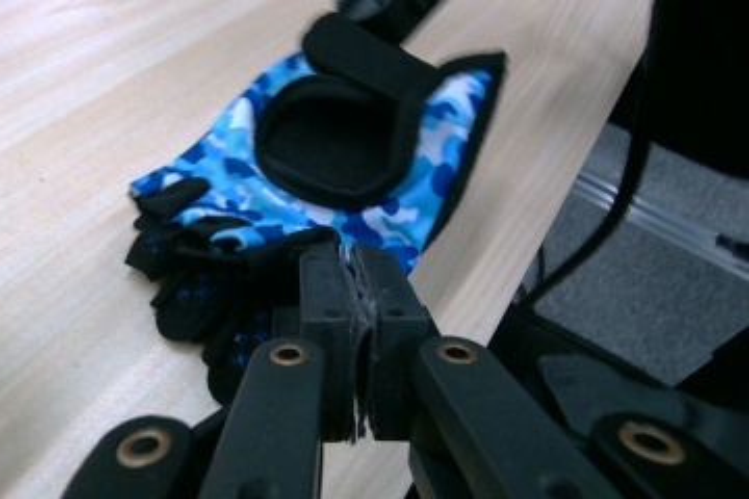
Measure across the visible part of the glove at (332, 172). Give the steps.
True span ≈ 12.3 cm
Endpoints: (158, 325), (463, 58)
Span in the image = √((463 − 158)² + (325 − 58)²) = 405 px
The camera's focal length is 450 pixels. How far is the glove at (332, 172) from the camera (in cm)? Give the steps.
Distance = focal length × true span ÷ span in the image = 450 × 12.3 ÷ 405 = 13.7 cm
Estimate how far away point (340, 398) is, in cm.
7.7
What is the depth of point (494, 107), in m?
0.133
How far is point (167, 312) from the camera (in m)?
0.143
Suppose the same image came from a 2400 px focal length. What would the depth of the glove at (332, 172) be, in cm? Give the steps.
Distance = focal length × true span ÷ span in the image = 2400 × 12.3 ÷ 405 = 72.9 cm
